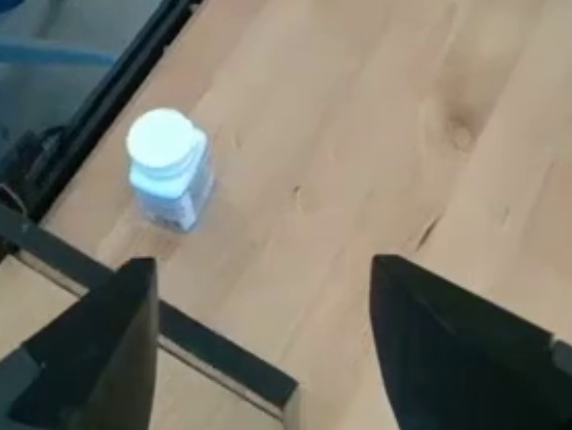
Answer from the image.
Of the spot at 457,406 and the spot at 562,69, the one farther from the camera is the spot at 562,69.
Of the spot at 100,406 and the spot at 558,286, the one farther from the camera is the spot at 558,286.
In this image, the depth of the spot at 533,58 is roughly 19.3 inches.
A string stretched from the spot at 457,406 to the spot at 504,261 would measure 14.3 inches.
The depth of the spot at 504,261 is 16.9 inches.
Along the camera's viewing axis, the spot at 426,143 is 18.3 inches out.
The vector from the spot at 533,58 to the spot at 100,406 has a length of 19.0 inches.
